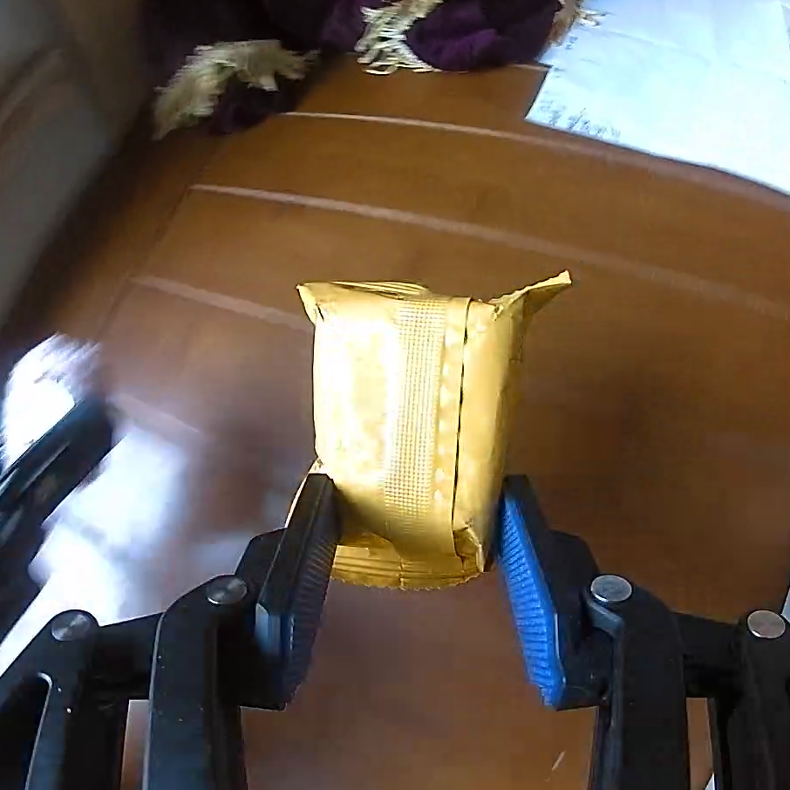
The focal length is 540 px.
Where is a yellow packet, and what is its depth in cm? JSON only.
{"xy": [415, 368], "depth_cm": 10.6}
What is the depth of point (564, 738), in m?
0.138
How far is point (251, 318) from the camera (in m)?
0.232
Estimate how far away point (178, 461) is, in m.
0.210
